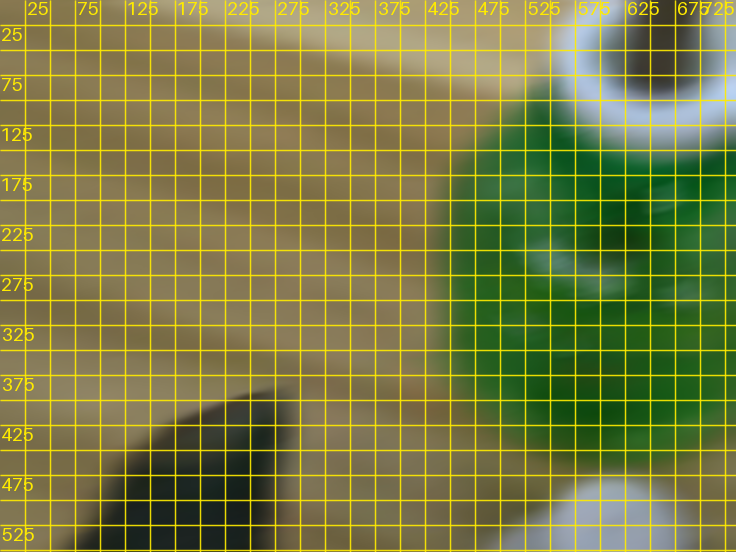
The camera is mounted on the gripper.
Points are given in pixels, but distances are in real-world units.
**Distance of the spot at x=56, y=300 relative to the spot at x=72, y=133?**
The Euclidean distance from the spot at x=72, y=133 to the spot at x=56, y=300 measures 3.3 cm.

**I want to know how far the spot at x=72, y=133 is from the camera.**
The depth of the spot at x=72, y=133 is 17.6 cm.

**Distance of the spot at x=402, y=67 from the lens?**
The image puts the spot at x=402, y=67 at a depth of 18.3 cm.

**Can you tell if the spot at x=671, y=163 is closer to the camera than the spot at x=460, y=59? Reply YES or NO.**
YES

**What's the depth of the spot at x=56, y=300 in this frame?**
The spot at x=56, y=300 has a depth from the camera of 15.5 cm.

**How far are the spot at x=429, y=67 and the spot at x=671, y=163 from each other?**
Between the spot at x=429, y=67 and the spot at x=671, y=163, the distance is 8.8 cm.

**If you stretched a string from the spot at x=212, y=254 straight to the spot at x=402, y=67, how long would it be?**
The distance from the spot at x=212, y=254 to the spot at x=402, y=67 is 4.9 cm.

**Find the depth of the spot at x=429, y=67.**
The camera is separated from the spot at x=429, y=67 by 18.2 cm.

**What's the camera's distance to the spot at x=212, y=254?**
The spot at x=212, y=254 is at a depth of 15.9 cm.

